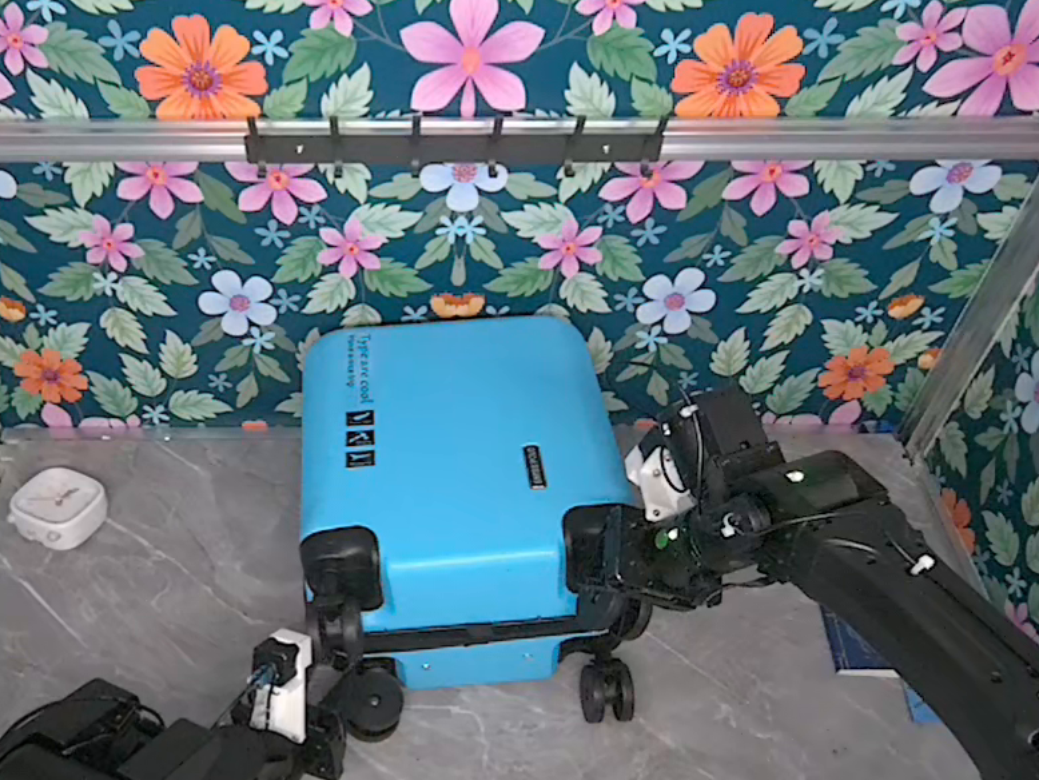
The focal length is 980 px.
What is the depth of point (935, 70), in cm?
90.7
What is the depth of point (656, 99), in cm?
93.4
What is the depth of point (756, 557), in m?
0.638
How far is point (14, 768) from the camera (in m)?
0.530
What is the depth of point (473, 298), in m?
1.111
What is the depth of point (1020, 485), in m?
1.078
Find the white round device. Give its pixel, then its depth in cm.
(60, 509), 110.3 cm
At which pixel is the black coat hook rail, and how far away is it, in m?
(580, 146), 0.927 m
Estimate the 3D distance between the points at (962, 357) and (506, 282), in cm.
54.3
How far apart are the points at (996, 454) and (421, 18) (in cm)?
79.7
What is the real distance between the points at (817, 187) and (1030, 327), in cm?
29.0
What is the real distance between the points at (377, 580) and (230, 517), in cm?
34.4
